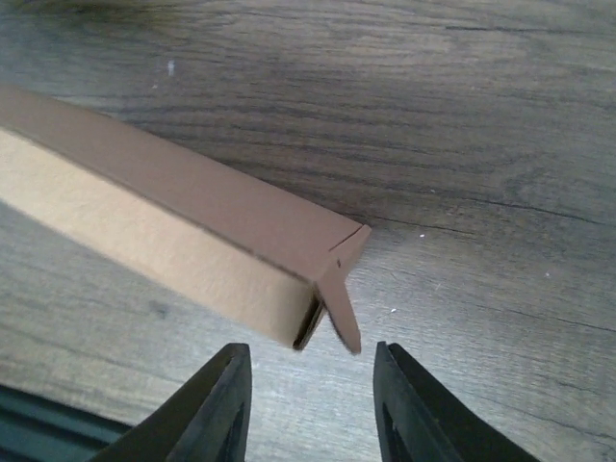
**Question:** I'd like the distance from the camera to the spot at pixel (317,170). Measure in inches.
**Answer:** about 9.7 inches

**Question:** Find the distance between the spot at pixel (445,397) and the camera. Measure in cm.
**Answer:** about 6.6 centimetres

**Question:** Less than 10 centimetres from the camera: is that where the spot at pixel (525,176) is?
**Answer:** no

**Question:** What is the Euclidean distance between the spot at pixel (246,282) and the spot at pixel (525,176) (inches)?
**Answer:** about 7.5 inches

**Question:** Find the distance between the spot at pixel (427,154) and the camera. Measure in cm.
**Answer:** about 23.1 centimetres

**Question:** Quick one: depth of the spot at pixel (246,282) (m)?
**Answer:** about 0.104 metres

